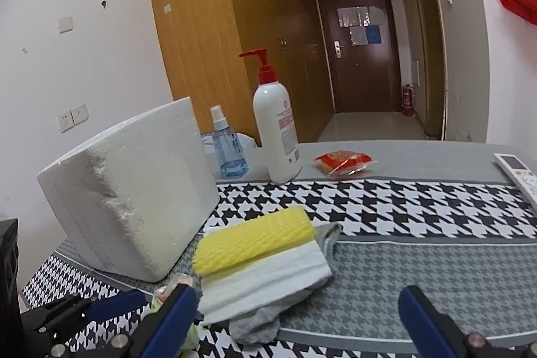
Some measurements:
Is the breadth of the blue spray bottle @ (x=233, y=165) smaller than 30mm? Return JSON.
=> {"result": false}
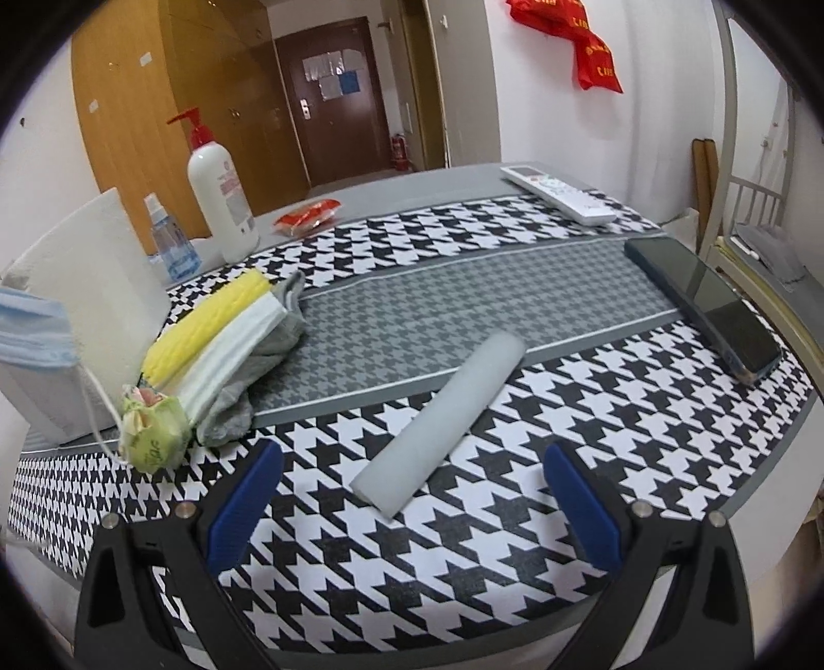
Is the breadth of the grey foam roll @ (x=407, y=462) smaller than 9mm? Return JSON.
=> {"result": false}
